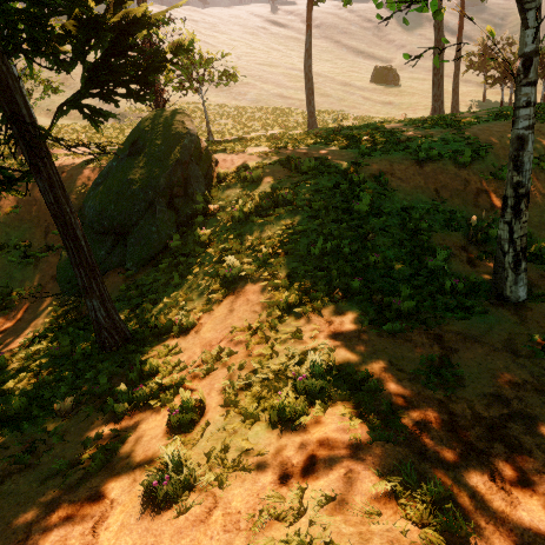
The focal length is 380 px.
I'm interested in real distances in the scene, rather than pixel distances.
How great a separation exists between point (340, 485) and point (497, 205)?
10.8 m

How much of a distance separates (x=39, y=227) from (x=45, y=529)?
437 inches

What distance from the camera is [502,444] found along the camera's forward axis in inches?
161

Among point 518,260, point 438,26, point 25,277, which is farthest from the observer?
point 438,26

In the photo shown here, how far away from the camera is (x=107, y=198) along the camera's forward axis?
12032mm

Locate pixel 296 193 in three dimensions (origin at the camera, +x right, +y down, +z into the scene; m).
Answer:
(0.74, -2.35, 11.34)

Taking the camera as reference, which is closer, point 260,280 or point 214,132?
point 260,280

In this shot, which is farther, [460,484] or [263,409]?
[263,409]

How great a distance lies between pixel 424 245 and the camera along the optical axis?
31.8 ft

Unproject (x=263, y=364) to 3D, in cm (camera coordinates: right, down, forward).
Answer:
(-14, 153, 623)

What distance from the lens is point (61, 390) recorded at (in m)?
7.04

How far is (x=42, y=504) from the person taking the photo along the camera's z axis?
4.57 metres

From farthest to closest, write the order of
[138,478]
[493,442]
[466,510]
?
[138,478], [493,442], [466,510]

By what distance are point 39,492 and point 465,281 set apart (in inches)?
324

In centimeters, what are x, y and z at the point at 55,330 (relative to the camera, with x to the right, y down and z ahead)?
(-567, 154, 1028)

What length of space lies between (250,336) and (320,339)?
144cm

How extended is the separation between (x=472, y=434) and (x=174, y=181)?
10.2m

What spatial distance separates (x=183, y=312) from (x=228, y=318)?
1476 millimetres

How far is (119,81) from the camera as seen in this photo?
328 inches

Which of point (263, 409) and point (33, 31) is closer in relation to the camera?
point (263, 409)

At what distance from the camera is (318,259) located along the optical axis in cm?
887

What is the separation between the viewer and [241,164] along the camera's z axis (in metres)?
13.6

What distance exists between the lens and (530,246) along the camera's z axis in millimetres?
9986
